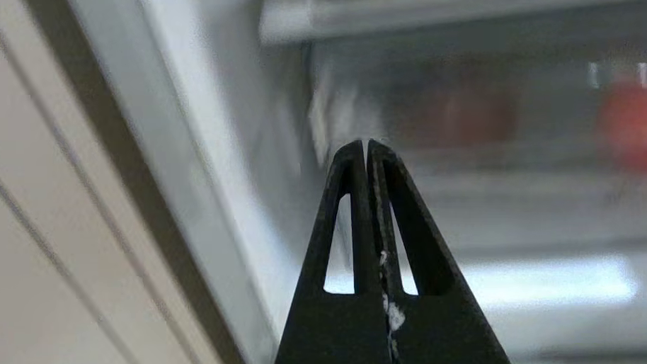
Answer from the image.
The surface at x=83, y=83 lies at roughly 19.5 cm from the camera.
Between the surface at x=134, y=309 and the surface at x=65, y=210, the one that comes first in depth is the surface at x=65, y=210.
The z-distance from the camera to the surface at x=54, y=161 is 20.8 cm.
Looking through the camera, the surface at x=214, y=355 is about 31.4 cm away.
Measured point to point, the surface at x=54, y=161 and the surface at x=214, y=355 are 17.0 cm apart.
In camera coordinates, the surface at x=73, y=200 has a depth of 22.1 cm.
